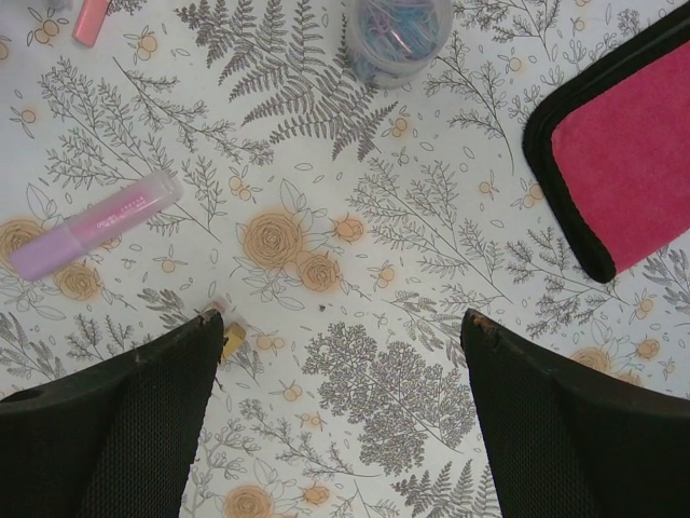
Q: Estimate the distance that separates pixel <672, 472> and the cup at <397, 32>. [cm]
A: About 26.1 centimeters.
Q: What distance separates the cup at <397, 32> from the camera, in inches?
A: About 10.0 inches.
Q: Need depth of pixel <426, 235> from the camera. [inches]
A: About 12.6 inches.
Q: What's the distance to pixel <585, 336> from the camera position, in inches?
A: About 13.7 inches.
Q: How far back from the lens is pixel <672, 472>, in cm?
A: About 5.6 centimeters.
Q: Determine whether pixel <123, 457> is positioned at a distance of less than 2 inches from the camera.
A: Nope.
